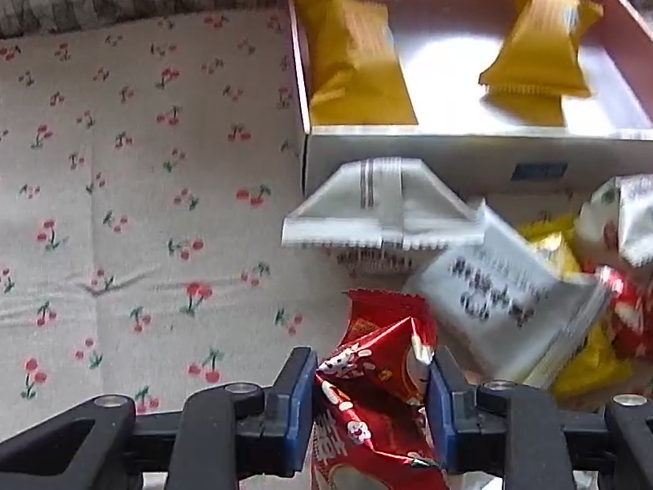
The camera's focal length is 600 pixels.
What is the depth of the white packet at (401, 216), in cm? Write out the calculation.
Real span ≈ 7.6 cm
Endpoints: (288, 216), (478, 216)
Apparent span = 478 − 288 = 190 px
Depth = focal length × real span ÷ apparent span = 600 × 7.6 ÷ 190 = 24.0 cm
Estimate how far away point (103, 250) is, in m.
0.27
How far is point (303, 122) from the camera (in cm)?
27.1
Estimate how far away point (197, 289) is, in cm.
26.8
